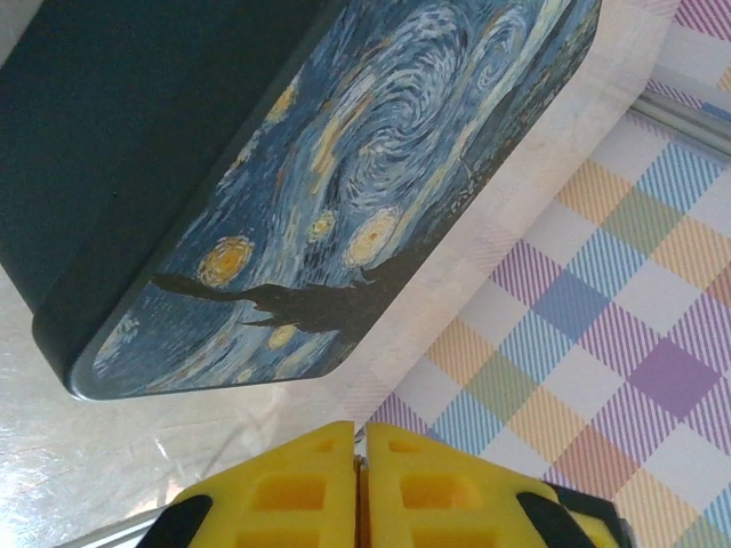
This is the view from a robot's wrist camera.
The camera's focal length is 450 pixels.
Of the box @ (x=377, y=171) and pixel (x=511, y=241), which lies nearer to the camera?
A. pixel (x=511, y=241)
B. the box @ (x=377, y=171)
-> B
Of pixel (x=559, y=392) and pixel (x=221, y=376), which lies nearer to the camera?
A. pixel (x=559, y=392)
B. pixel (x=221, y=376)
-> B
Of pixel (x=47, y=528) and pixel (x=372, y=531), which lies nearer to the camera?
A. pixel (x=372, y=531)
B. pixel (x=47, y=528)
-> A
Of pixel (x=49, y=161) and pixel (x=440, y=268), which lies nearer to the camera?
A. pixel (x=440, y=268)
B. pixel (x=49, y=161)
-> B
Give me the direct distance from pixel (x=49, y=161) to pixel (x=47, y=528).
A. 42.2 cm
B. 25.2 cm
-> B
What is the distance between the box @ (x=377, y=171) and pixel (x=221, y=376), measured point to point?
A. 7.0 cm
B. 1.6 cm
C. 3.4 cm
-> A
